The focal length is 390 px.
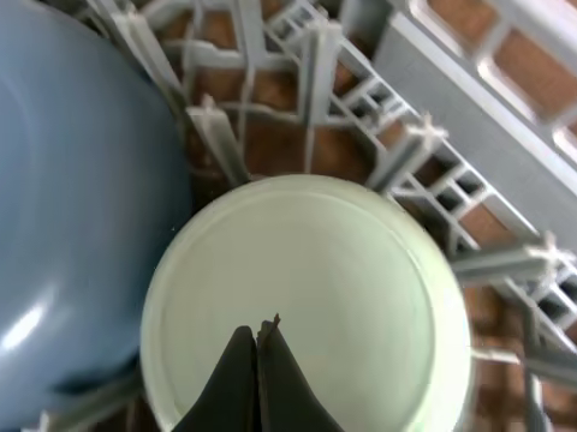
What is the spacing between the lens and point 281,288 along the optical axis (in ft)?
0.386

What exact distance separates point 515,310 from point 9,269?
221 mm

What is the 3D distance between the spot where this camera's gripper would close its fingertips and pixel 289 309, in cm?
2.6

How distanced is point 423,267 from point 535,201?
0.334 ft

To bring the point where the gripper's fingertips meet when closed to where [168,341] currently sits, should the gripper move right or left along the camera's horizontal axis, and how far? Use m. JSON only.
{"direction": "left", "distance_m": 0.026}

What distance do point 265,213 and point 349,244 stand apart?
1.06 inches

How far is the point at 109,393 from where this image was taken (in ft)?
0.508

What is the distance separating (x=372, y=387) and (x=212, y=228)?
2.55 inches

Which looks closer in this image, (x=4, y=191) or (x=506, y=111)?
(x=4, y=191)

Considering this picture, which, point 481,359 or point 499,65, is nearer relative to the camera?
point 499,65

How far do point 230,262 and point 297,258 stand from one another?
2.0 centimetres

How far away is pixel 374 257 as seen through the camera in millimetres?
119

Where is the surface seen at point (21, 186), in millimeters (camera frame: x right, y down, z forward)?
(-89, -10, 121)

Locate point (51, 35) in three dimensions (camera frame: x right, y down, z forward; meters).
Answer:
(-0.088, -0.068, 0.136)

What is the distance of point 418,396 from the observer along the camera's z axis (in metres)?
0.111

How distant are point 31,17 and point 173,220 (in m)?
0.094

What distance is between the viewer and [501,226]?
213 mm

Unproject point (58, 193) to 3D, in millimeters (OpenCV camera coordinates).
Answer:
(-77, -7, 123)

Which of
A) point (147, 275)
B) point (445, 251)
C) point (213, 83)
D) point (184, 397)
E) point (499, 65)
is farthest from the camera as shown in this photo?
point (213, 83)

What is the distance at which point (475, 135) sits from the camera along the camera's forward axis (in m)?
0.189

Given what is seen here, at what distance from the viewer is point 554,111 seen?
0.155 metres

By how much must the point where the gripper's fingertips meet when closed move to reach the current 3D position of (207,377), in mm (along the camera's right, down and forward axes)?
(-14, 14, 20)

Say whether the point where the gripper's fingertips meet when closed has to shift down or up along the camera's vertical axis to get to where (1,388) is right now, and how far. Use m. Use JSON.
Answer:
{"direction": "down", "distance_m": 0.024}

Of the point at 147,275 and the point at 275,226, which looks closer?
the point at 275,226

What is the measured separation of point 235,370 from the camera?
7.2cm

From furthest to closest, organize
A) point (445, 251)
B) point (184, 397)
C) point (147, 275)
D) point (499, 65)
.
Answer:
1. point (445, 251)
2. point (499, 65)
3. point (147, 275)
4. point (184, 397)

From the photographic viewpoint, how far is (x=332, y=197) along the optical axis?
0.397 ft
